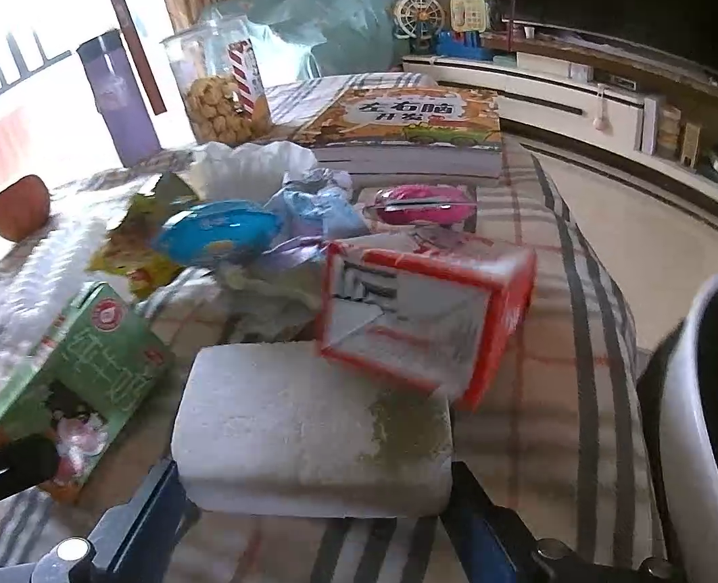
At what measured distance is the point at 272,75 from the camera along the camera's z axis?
5.913 ft

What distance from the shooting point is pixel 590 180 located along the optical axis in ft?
4.400

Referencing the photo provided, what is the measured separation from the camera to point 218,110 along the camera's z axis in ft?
1.344

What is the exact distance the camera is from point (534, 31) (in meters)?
1.395

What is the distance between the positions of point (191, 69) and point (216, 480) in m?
0.432

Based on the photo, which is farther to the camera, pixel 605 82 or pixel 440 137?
pixel 605 82

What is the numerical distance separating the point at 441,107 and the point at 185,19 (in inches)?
92.00

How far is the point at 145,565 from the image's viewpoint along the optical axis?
0.068m

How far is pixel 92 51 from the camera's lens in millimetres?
391

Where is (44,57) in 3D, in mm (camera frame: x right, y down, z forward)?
(-2493, -2146, 2359)

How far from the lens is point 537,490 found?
4.46 inches

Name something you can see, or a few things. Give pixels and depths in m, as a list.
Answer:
- white foam block (314,433): 0.101 m
- red-and-white torn carton (422,318): 0.101 m

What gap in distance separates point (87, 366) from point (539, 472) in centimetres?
16.7

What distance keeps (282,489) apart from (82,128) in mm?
3960

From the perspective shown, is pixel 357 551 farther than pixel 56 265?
No

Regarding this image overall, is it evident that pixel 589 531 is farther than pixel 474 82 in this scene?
No

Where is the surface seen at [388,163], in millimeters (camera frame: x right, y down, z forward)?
(22, -91, 288)

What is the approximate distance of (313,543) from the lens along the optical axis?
110mm
